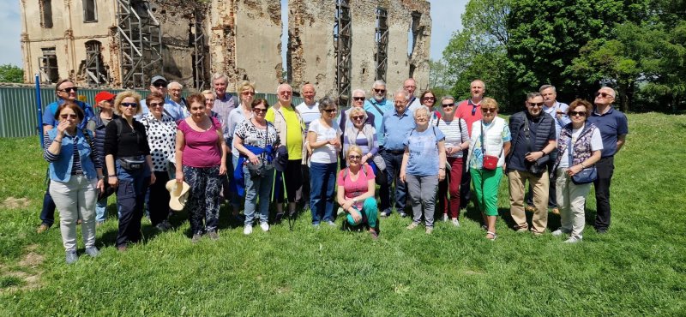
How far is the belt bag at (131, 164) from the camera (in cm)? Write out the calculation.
Endpoints: (119, 162), (145, 160)
Physical size ≈ 32.1 cm
Apparent size = √((145 - 119)² + (162 - 160)²) = 26 px
Focal length ≈ 390 px
Distance from the camera = focal length × physical size / apparent size = 390 × 32.1 / 26 = 481.5 cm
